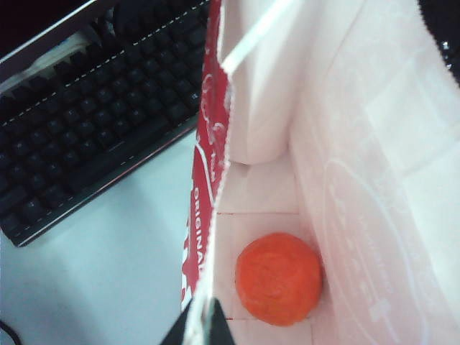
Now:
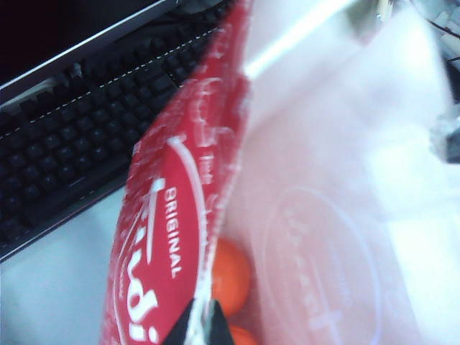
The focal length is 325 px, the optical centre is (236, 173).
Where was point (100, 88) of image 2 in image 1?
[134, 46]
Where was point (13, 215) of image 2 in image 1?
[55, 182]
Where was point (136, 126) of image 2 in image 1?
[173, 85]
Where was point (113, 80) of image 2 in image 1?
[147, 36]
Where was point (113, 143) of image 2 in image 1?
[150, 104]
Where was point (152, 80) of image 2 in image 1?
[188, 34]
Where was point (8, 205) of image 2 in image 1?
[50, 171]
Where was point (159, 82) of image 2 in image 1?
[195, 35]
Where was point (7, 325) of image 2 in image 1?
[57, 292]
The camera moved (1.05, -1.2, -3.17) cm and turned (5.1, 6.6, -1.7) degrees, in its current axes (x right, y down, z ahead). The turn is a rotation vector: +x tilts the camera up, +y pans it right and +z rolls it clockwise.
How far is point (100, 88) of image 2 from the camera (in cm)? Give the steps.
Match in image 1: (134, 46)
Lens distortion: small
Without the rotation = (134, 46) rotated by (-5.1, -6.6, 1.7) degrees = (99, 70)
Shift in y = 70 − 88 = -18 px
Pixels from centre = 70 − 173 = -103 px
Depth = (focal length × move down − pixels from centre × move ahead) / shift = (325 × (-1.2) − (-103) × (-3.17)) / (-18) = (-390 − 326.51) / (-18) = -716.51 / (-18) = 39.8 cm
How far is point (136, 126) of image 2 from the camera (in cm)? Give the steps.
Match in image 1: (173, 85)
Lens distortion: small
Without the rotation = (173, 85) rotated by (-5.1, -6.6, 1.7) degrees = (137, 111)
Shift in y = 111 − 126 = -15 px
Pixels from centre = 111 − 173 = -62 px
Depth = (focal length × move down − pixels from centre × move ahead) / shift = (325 × (-1.2) − (-62) × (-3.17)) / (-15) = (-390 − 196.54) / (-15) = -586.54 / (-15) = 39.1 cm
